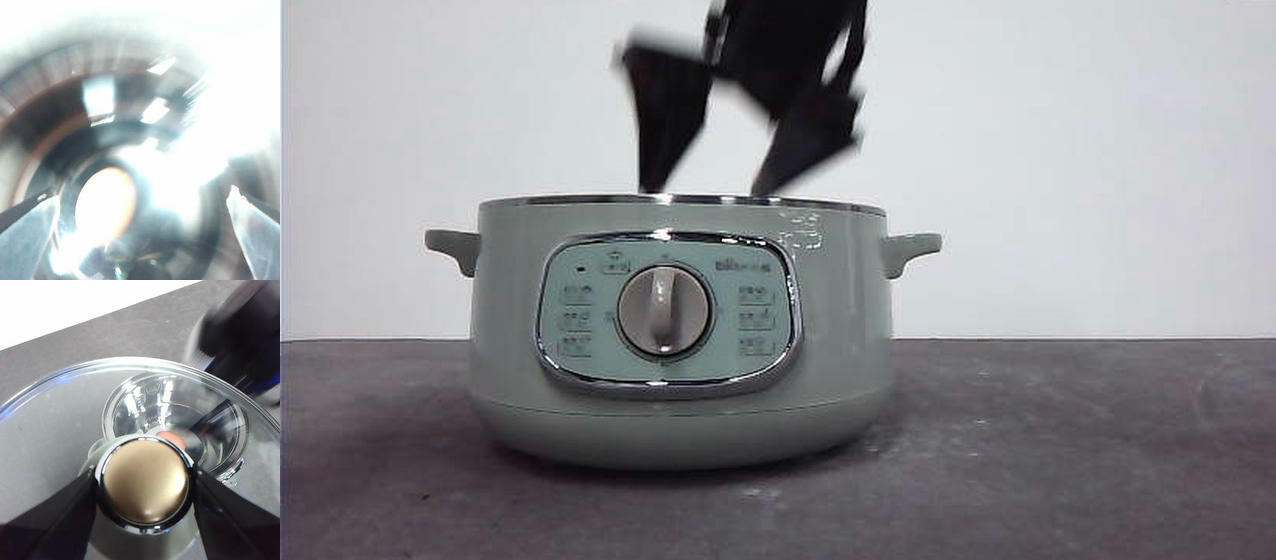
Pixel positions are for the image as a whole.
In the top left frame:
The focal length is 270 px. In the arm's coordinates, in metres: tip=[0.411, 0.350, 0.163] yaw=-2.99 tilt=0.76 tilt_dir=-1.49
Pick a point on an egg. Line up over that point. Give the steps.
Egg: pixel (105, 205)
Where the gripper would land: (133, 220)
Gap right in the picture ≈ -0.027 m
Gap up in the picture ≈ 0.013 m
Picture right, in the arm's axes = (cos(yaw), sin(yaw)) = (cos(-2.99), sin(-2.99)) = (-0.989, -0.151)
Picture up, in the arm's axes = (-sin(yaw), cos(yaw)) = (0.151, -0.989)
Move = gap right × picture right + gap up × picture up = -0.027 × (-0.989, -0.151) + 0.013 × (0.151, -0.989) = (0.029, -0.009) m
Goal = tip + move = (0.411, 0.350) + (0.029, -0.009) = (0.440, 0.341) m
Distance to move = √(0.029² + (-0.009)²) = 0.030 m
Lined up before moving (within 0.02 m)? 0.030 ≥ 0.02, so no
